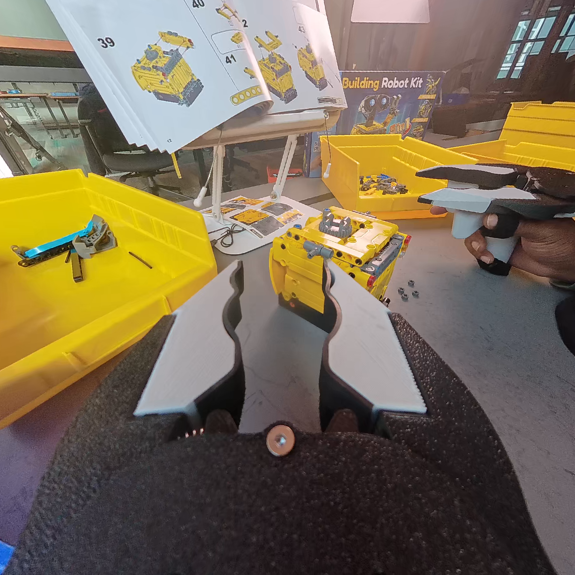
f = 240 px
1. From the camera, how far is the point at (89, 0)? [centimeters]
about 20.7 centimeters
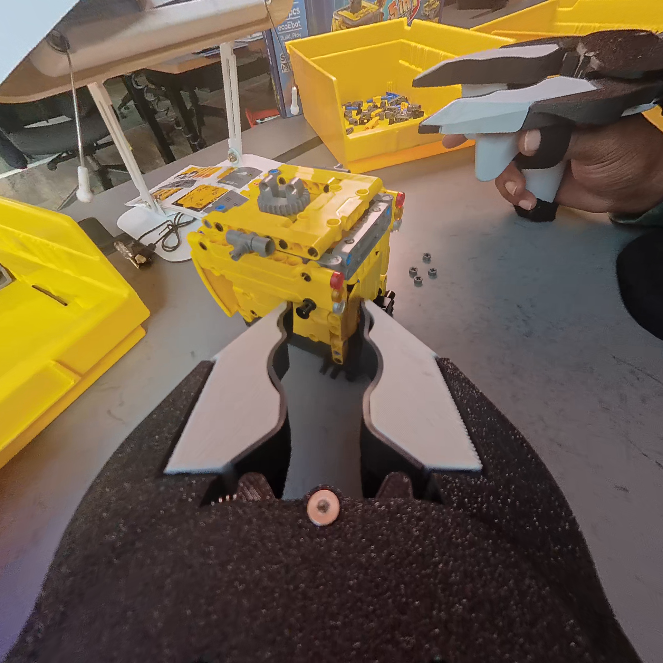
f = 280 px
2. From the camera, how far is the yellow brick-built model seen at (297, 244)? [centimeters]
about 12.3 centimeters
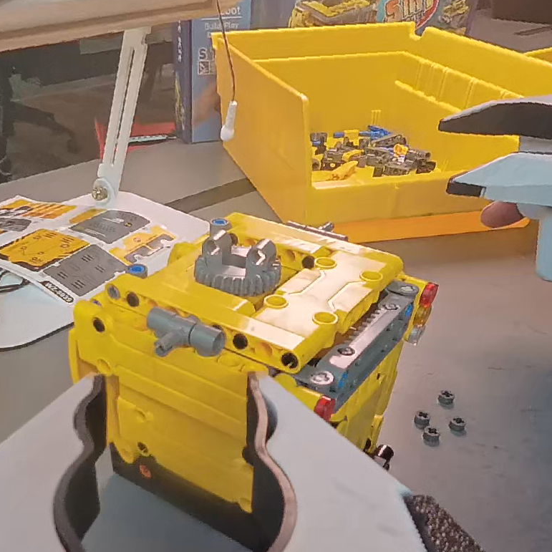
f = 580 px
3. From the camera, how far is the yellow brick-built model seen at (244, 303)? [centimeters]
about 17.6 centimeters
